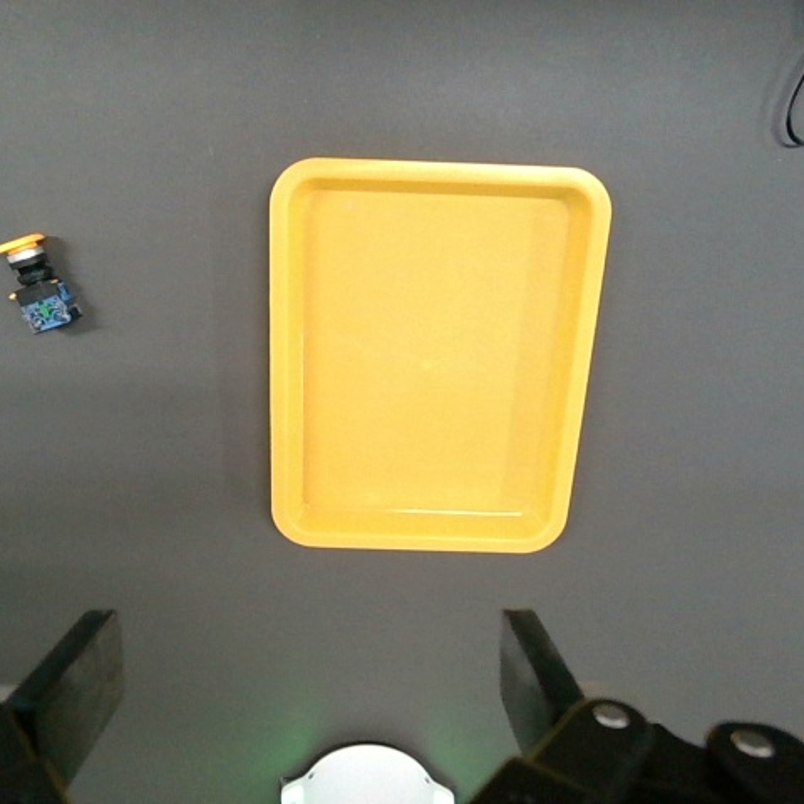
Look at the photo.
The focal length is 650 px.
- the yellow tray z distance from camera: 49.8 centimeters
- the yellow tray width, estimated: 26.5 centimeters
